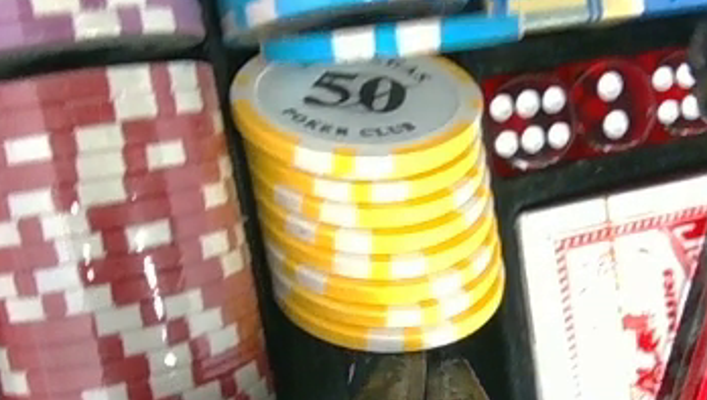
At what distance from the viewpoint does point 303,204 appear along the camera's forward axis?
134 millimetres

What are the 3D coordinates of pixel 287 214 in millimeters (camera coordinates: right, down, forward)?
(-10, 2, 136)

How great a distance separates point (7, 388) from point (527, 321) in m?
0.09

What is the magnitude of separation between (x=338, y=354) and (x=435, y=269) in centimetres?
3.6

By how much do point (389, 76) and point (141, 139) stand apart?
0.04m

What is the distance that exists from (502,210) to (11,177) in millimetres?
84

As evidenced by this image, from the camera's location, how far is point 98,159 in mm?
115

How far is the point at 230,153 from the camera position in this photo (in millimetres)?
140

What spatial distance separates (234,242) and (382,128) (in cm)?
2.8

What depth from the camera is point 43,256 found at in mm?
115

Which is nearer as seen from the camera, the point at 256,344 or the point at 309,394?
the point at 256,344

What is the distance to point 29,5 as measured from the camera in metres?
0.11

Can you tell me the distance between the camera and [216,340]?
12.4 cm

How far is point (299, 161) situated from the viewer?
0.13m

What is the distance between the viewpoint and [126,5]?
0.12m

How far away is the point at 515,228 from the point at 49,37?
8.6 cm

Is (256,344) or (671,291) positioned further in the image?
(671,291)

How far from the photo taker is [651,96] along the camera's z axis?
0.550ft

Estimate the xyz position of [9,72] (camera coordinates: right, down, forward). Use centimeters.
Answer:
(-4.4, -1.6, 11.8)

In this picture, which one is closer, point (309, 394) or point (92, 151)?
point (92, 151)

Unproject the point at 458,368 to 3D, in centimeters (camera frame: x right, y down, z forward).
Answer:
(1.6, 2.5, 12.8)
